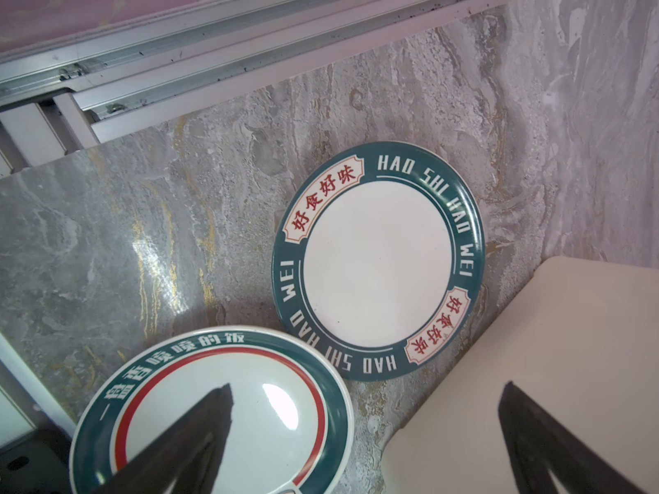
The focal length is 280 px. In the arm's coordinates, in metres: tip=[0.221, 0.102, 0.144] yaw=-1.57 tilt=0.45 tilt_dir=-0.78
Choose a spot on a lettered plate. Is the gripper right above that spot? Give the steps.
Lettered plate: pixel (377, 256)
Spot straight below the gripper: (308, 287)
Gap right in the picture: about 0.058 m
Gap up in the picture: about 0.019 m
Picture right, in the arm's axes = (cos(yaw), sin(yaw)) = (cos(-1.57), sin(-1.57)) = (0.001, -1.000)
Picture up, in the arm's axes = (-sin(yaw), cos(yaw)) = (1.000, 0.001)
Move = gap right * picture right + gap up * picture up = 0.058 * (0.001, -1.000) + 0.019 * (1.000, 0.001) = (0.019, -0.058) m
New position = tip + move = (0.221, 0.102) + (0.019, -0.058) = (0.240, 0.044) m
Distance to move = sqrt(0.019^2 + (-0.058)^2) = 0.061 m
Lined up (within 0.02 m)? 0.061 >= 0.02, so no
